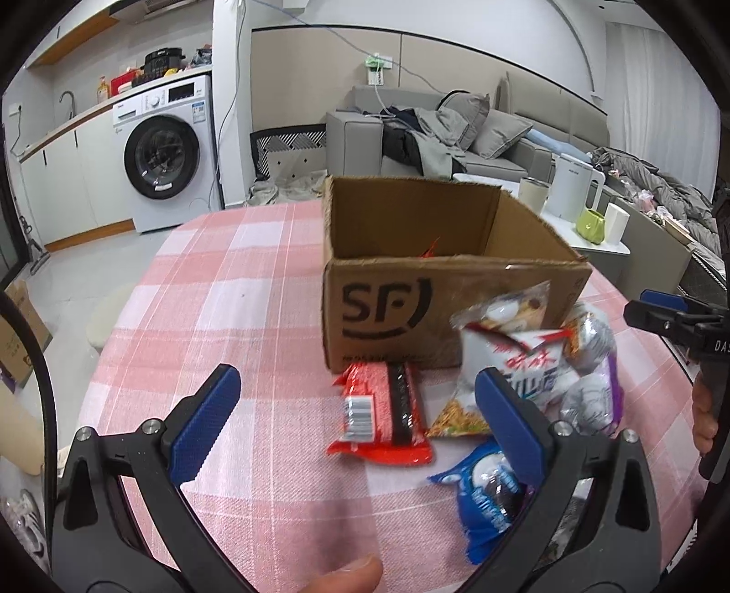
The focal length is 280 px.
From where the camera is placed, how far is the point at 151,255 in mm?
1219

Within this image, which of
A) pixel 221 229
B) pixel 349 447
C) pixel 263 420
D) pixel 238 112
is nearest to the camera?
pixel 349 447

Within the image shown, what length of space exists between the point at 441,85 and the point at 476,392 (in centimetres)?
230.8

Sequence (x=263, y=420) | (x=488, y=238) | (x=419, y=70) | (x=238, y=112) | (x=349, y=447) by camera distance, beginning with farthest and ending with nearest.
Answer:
1. (x=419, y=70)
2. (x=238, y=112)
3. (x=488, y=238)
4. (x=263, y=420)
5. (x=349, y=447)

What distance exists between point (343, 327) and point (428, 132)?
154.0cm

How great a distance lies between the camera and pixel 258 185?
5.535 feet

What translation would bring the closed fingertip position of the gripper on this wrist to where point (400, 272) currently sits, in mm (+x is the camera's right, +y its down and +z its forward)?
(24, -43, 28)

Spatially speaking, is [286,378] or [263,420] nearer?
[263,420]

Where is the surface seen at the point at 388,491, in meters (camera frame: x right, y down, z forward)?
(0.019, 0.131, 0.143)

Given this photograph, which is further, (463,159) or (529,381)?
(463,159)

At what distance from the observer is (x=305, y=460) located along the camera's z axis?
0.159 m

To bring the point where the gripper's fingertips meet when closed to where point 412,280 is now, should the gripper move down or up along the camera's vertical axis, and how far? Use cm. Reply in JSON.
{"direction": "up", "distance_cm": 3.8}

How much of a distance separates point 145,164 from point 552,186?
6.623 feet

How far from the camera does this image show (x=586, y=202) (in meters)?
0.741

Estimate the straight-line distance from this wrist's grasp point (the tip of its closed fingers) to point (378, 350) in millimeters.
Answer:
70

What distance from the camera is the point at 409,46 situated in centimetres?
147.3

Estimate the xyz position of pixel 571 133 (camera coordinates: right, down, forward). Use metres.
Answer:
(2.129, -1.527, 1.887)

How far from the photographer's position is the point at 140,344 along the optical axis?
220 millimetres

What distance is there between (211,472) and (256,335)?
133mm

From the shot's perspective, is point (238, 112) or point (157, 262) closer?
point (157, 262)

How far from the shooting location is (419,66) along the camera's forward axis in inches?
62.06

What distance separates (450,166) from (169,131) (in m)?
1.515

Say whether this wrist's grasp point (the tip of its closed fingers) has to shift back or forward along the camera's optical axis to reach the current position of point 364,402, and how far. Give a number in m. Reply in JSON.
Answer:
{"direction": "forward", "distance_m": 0.040}

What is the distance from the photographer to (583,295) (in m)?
0.302

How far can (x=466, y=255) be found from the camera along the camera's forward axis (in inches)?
13.28

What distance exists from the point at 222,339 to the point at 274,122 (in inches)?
77.61

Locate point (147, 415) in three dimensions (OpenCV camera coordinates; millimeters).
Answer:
(-173, 106, 163)
